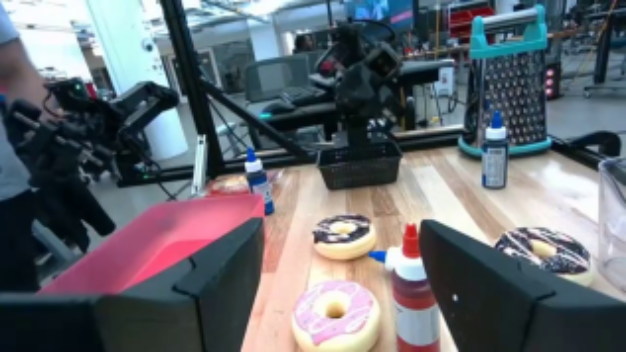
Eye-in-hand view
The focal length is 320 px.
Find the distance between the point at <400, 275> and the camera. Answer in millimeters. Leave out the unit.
218

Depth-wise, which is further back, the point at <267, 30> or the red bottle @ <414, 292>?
point at <267, 30>

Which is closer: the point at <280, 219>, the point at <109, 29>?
point at <280, 219>

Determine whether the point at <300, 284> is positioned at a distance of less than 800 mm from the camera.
yep

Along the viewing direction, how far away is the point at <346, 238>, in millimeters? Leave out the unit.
391

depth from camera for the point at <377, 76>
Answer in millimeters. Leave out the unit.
544

